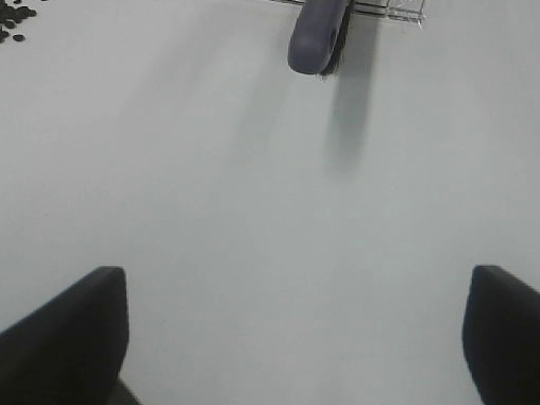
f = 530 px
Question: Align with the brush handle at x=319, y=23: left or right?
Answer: right

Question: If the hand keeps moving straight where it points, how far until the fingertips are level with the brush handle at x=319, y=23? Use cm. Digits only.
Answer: 25.3

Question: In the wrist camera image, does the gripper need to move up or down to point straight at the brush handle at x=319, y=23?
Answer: up

